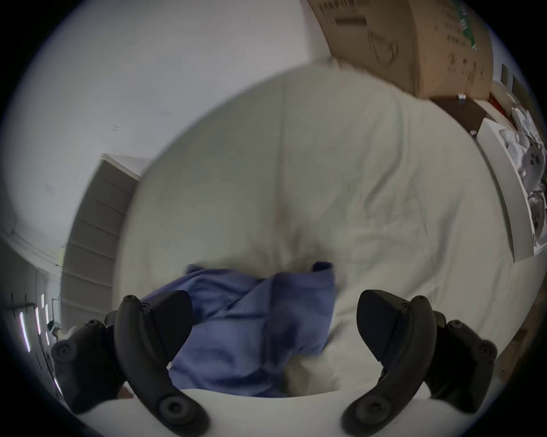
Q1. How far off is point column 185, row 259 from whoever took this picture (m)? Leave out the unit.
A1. 0.325

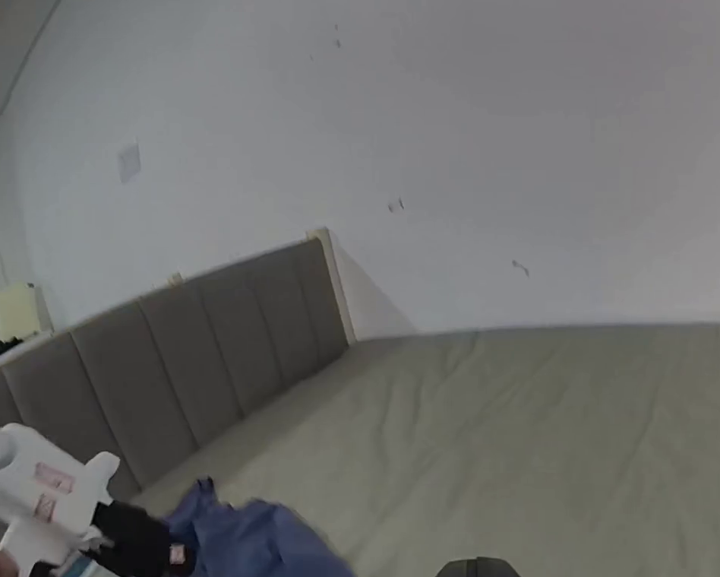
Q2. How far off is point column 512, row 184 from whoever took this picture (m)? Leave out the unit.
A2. 1.047

